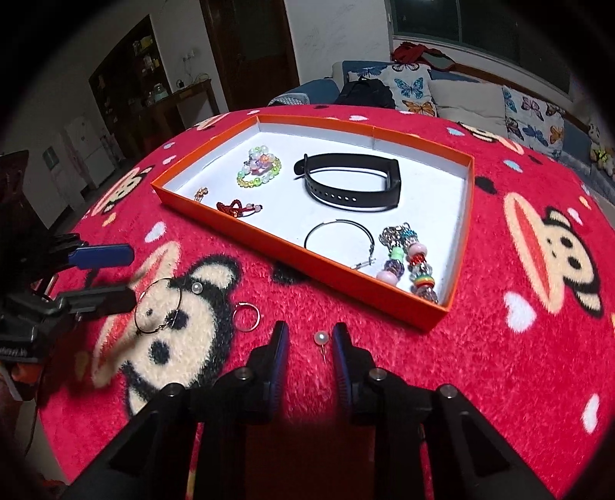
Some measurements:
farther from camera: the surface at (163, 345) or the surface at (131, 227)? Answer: surface at (131, 227)
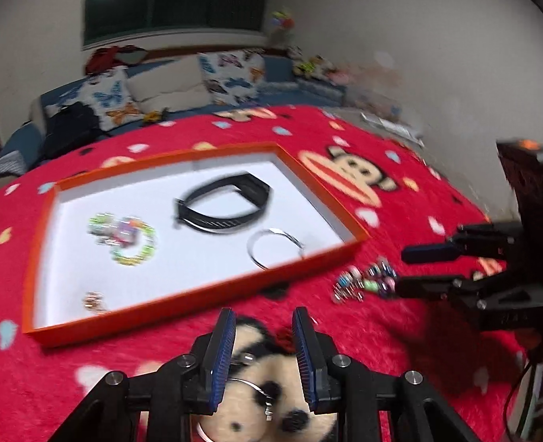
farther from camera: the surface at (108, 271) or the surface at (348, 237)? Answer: surface at (348, 237)
